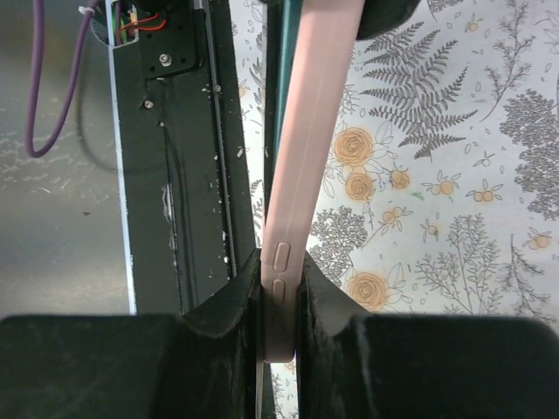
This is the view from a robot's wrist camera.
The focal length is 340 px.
Q: The spot at pixel (x=16, y=187) is less than 800 mm from camera, true? (yes/no)
A: yes
Q: Which one is closer up, the spot at pixel (x=24, y=288) or the spot at pixel (x=372, y=388)?
A: the spot at pixel (x=372, y=388)
Q: Tell me how far into the scene the spot at pixel (x=186, y=177) sits, measured from the camera.
A: 389 mm
